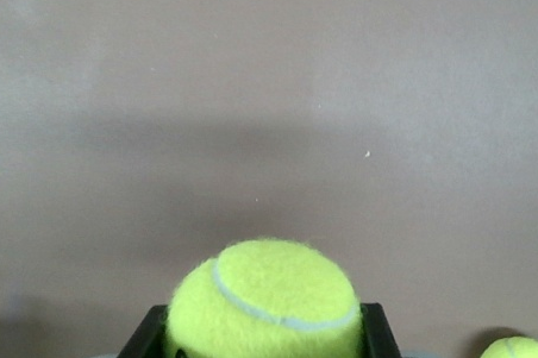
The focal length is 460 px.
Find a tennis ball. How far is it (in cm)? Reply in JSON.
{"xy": [263, 325], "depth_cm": 12.1}
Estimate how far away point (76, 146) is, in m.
0.43
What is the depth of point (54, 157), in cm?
43.5
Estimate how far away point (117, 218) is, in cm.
43.3
